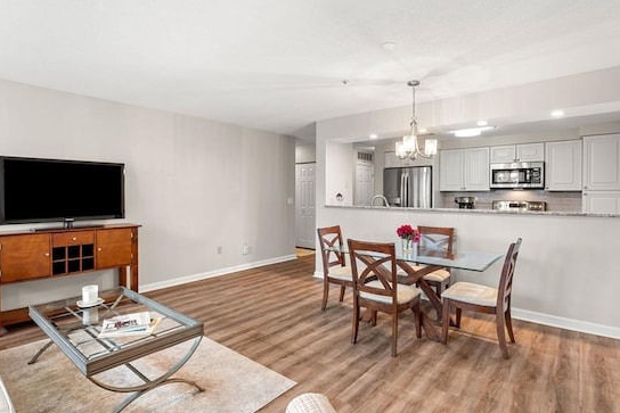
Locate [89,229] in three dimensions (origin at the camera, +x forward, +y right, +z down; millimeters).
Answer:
(3720, -2404, 244)

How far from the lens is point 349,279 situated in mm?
3556

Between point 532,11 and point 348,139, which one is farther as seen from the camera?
point 348,139

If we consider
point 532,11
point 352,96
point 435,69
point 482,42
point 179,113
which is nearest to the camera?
point 532,11

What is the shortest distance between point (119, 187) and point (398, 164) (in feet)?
16.7

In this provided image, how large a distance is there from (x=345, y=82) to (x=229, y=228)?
3.29 m

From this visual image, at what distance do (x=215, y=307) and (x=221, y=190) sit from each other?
2.20m

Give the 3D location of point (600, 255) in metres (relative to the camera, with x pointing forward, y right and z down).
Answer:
(3.25, 2.78, 0.47)

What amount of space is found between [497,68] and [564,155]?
11.5ft

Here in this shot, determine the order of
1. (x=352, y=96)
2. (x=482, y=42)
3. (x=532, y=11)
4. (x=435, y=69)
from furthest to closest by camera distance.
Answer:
(x=352, y=96), (x=435, y=69), (x=482, y=42), (x=532, y=11)

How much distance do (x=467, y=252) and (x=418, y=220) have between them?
30.9 inches

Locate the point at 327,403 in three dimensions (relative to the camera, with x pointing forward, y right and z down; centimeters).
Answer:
(113, 6, 65)

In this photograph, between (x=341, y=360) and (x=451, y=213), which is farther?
(x=451, y=213)

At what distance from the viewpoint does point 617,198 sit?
16.2ft

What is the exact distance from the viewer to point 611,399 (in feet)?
7.35

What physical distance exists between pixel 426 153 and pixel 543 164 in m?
3.37

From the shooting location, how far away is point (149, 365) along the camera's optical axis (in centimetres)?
267

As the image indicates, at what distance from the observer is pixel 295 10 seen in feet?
7.01

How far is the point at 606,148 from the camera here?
16.5 feet

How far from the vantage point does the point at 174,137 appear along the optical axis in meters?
4.92

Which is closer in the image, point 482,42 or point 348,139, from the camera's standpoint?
point 482,42

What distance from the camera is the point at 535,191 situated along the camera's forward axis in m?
6.01

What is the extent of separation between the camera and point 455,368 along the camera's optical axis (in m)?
2.62
